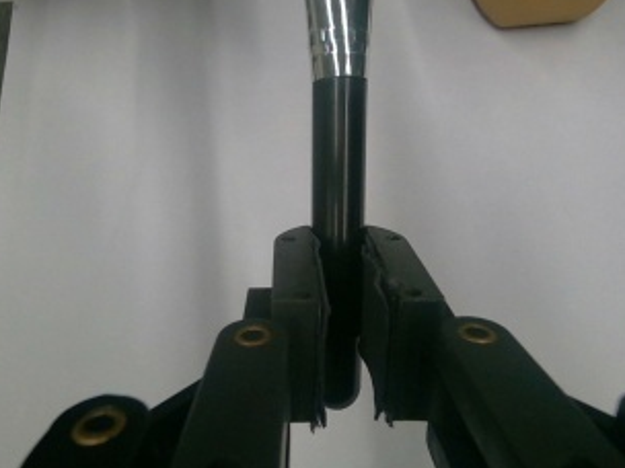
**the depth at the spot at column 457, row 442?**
6.6 cm

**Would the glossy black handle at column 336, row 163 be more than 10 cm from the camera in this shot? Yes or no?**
no

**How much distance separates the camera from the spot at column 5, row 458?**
15.6 cm

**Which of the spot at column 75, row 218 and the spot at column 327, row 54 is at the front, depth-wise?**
the spot at column 327, row 54

